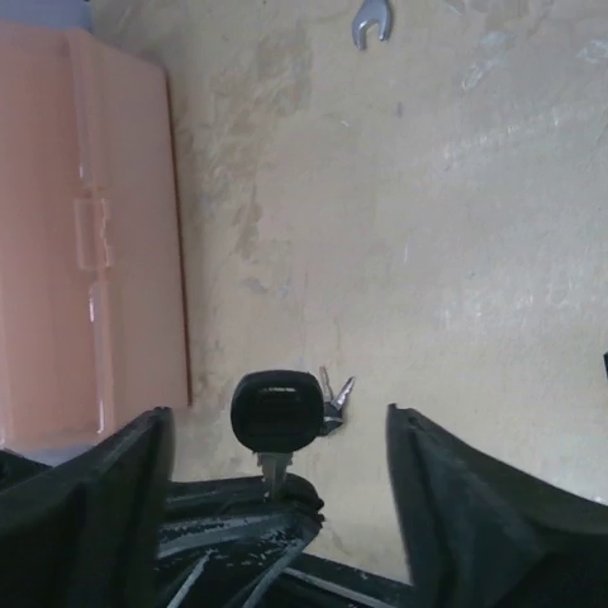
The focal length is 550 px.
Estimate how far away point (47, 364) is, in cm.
51.5
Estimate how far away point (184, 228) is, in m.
0.625
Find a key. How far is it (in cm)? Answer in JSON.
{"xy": [276, 404], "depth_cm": 15.2}
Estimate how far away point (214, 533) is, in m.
0.172
